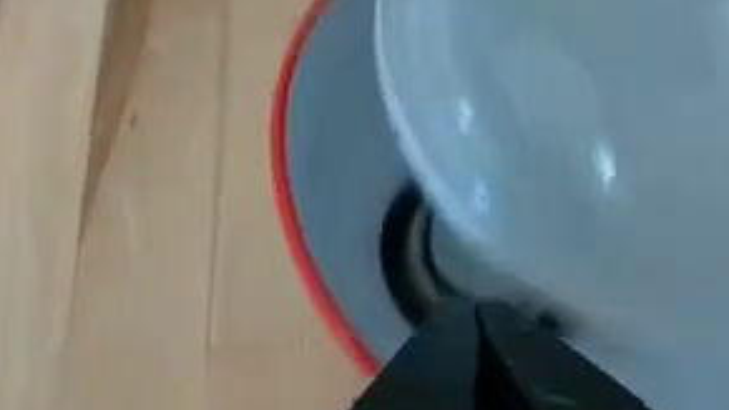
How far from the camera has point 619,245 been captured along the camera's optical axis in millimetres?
110

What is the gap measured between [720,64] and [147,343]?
0.211 meters

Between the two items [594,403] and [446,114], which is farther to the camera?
[446,114]

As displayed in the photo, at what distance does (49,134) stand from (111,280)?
64 millimetres

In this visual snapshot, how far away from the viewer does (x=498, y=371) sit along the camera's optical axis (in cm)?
8.5

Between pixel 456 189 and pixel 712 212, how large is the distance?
36mm

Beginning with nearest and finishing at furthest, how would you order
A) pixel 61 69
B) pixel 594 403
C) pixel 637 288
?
pixel 594 403 < pixel 637 288 < pixel 61 69

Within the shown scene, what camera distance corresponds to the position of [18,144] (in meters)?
0.304

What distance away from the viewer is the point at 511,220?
4.34 inches

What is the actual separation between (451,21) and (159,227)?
0.197 meters

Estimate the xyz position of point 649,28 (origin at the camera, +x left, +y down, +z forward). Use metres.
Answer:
(-0.042, -0.026, 0.117)

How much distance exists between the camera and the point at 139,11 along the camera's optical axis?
32.8cm

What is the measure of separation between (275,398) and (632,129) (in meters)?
0.182

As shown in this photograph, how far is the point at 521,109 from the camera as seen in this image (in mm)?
112

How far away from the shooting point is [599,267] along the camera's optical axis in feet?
0.359

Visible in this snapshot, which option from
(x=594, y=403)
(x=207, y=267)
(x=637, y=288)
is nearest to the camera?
(x=594, y=403)

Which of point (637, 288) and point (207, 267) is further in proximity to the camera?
point (207, 267)

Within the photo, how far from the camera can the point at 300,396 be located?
26.5 centimetres

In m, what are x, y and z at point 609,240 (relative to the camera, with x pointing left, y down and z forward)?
(-0.034, 0.005, 0.110)

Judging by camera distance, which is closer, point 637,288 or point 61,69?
point 637,288

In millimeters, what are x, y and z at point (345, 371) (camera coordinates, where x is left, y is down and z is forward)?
(6, 54, 269)

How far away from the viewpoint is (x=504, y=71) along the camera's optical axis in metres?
0.113
